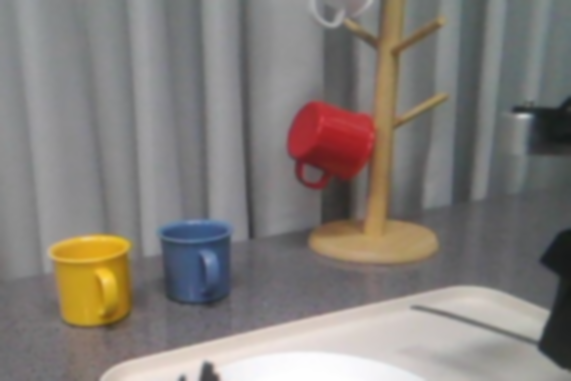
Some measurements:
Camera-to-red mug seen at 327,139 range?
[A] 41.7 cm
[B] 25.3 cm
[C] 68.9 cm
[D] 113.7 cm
C
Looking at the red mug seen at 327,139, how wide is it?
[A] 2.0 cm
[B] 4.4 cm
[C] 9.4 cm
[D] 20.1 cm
C
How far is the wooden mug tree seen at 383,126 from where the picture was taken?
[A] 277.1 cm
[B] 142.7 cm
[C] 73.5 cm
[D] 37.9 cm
C
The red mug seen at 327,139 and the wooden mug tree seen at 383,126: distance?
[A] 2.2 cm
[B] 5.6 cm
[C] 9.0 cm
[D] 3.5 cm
C
